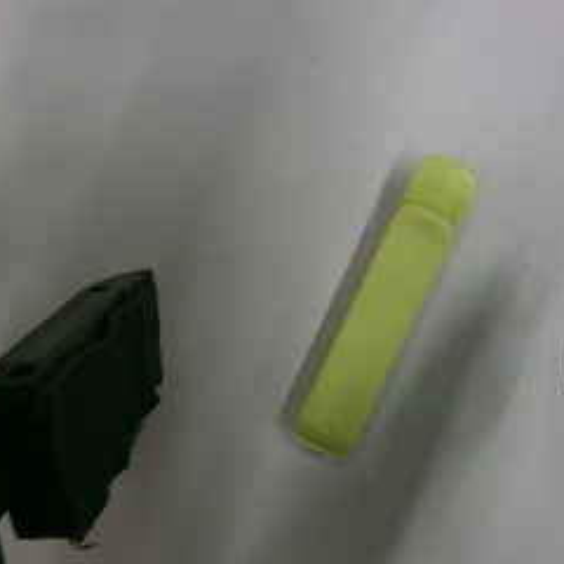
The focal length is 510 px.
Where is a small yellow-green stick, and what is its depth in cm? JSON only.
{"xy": [414, 245], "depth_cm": 10.7}
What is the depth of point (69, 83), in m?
0.12
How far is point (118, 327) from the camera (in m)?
0.08
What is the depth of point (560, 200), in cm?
11.6
